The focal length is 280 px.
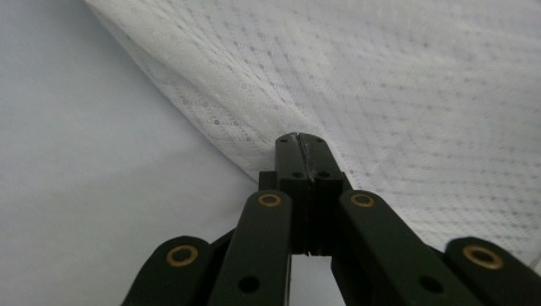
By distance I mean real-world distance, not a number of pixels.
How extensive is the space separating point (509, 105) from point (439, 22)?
80 millimetres

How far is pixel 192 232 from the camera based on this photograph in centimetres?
10.4

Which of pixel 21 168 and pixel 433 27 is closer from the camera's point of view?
pixel 21 168

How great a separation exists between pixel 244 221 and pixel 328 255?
1.43 inches

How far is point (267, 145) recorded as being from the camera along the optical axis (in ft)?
0.403

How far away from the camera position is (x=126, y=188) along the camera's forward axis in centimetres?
10.0

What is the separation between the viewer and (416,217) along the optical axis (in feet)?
0.531

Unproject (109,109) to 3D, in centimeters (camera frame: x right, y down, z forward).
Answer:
(-6.1, -1.7, 10.4)

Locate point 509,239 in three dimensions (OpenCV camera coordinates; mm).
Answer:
(151, 54, 173)

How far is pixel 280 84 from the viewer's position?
0.486ft

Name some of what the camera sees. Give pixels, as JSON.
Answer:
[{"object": "mesh", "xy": [383, 82]}]

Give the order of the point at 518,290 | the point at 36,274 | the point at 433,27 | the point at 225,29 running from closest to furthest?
the point at 518,290
the point at 36,274
the point at 225,29
the point at 433,27

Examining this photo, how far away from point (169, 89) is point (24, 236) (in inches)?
2.61

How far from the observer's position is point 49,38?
0.102 meters

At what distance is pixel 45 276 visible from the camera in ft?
0.285

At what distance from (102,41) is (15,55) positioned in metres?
0.028

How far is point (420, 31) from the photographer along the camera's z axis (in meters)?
0.187

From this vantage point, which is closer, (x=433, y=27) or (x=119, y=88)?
(x=119, y=88)
